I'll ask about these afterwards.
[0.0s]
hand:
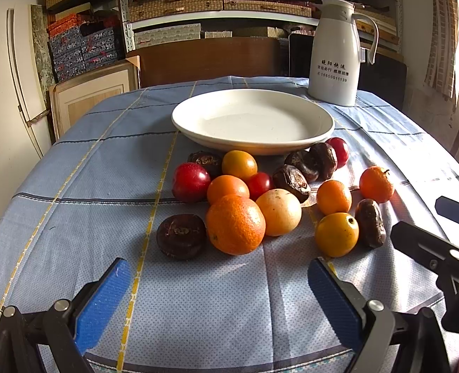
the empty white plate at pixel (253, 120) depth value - 36.0 cm.
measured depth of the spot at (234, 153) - 22.4 cm.
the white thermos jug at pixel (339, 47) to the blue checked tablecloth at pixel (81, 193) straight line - 60.8 cm.
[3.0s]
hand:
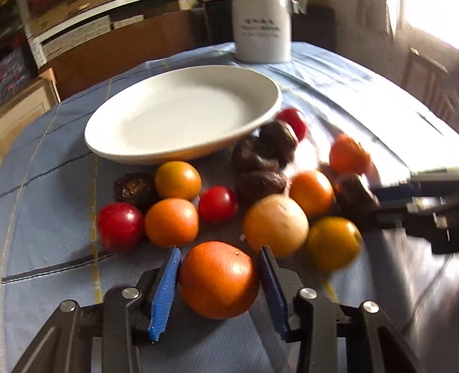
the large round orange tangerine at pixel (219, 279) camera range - 9.1 cm.
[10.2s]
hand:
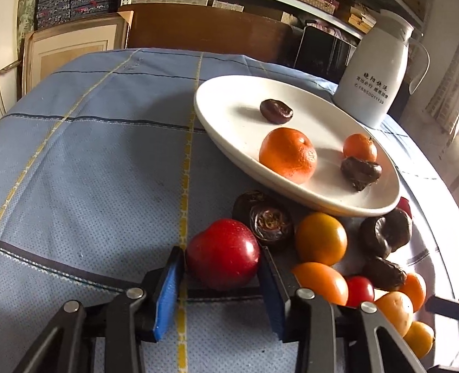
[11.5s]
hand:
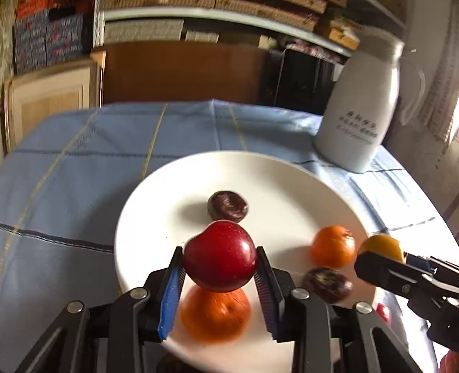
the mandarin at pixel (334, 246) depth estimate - 17.9 cm.
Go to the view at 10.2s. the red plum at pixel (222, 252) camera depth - 9.6 cm.
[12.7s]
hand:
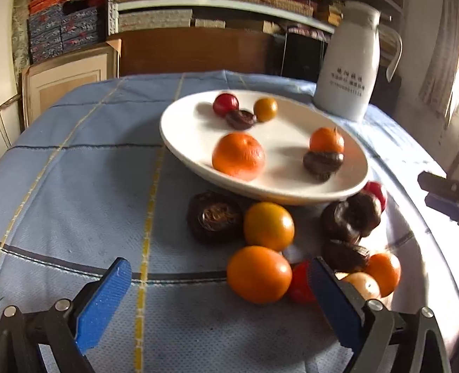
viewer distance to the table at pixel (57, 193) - 17.3 cm.
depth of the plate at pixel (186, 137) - 24.8 cm.
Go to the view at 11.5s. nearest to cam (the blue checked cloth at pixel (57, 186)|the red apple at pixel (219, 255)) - The red apple.
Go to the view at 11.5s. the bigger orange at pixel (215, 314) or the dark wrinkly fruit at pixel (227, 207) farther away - The dark wrinkly fruit.
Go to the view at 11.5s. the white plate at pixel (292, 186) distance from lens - 27.7 cm.
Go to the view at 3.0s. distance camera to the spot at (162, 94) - 32.4 cm.
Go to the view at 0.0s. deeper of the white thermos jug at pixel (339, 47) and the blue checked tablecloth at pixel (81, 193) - The white thermos jug.
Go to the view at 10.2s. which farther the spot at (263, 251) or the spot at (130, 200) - The spot at (130, 200).
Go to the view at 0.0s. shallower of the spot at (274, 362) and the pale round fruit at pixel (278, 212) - The spot at (274, 362).
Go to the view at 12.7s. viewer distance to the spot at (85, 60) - 78.7 cm.
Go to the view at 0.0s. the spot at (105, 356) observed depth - 9.5 cm.
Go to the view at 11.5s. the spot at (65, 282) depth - 14.0 cm.
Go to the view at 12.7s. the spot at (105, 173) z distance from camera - 20.4 cm.
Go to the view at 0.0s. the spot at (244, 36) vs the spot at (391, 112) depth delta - 62.3 cm.
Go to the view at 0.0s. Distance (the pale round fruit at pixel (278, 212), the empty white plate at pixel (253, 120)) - 23.3 cm.
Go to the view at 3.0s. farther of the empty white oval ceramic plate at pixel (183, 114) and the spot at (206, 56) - The spot at (206, 56).
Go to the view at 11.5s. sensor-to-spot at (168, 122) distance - 40.4 cm.
